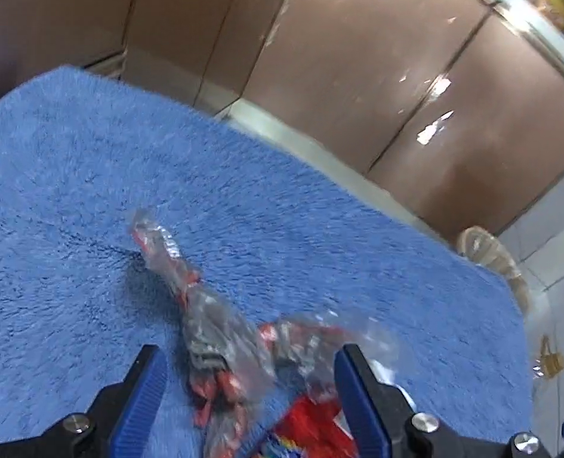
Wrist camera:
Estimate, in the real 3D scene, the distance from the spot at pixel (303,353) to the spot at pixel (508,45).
Somewhere around 36.2 inches.

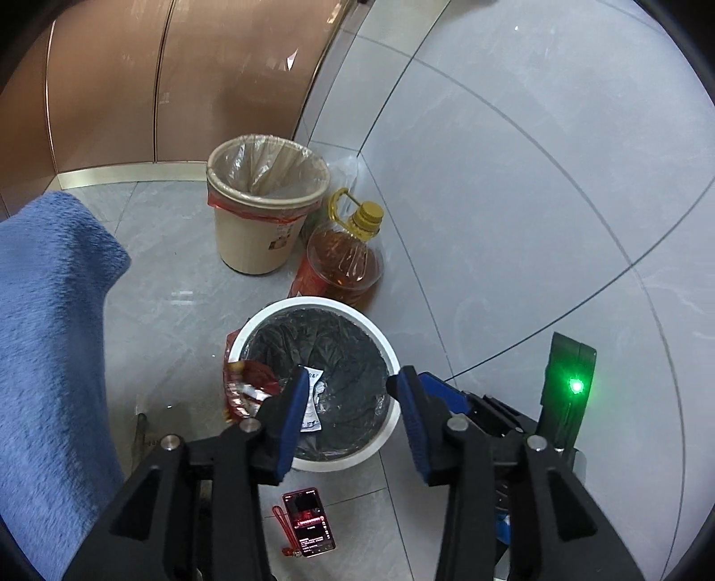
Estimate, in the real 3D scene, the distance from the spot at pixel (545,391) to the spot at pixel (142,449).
Somewhere around 23.4 inches.

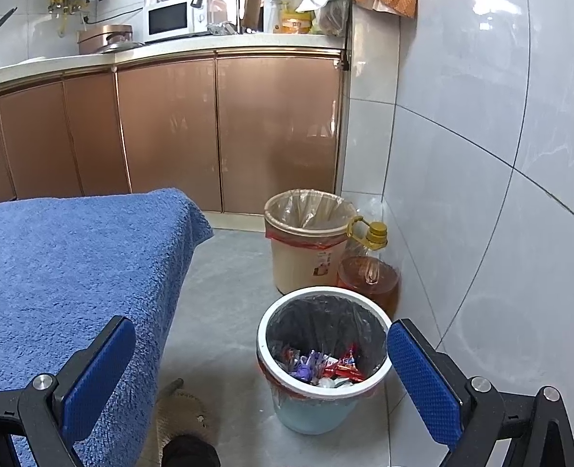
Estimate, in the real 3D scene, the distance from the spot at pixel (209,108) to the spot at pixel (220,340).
Somewhere around 31.9 inches.

